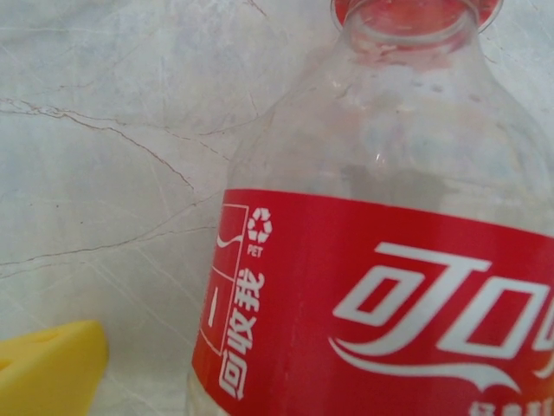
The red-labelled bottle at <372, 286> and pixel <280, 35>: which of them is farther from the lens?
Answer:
Pixel <280, 35>
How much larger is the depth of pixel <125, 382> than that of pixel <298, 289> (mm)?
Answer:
39 mm
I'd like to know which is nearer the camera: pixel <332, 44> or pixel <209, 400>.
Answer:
Pixel <209, 400>
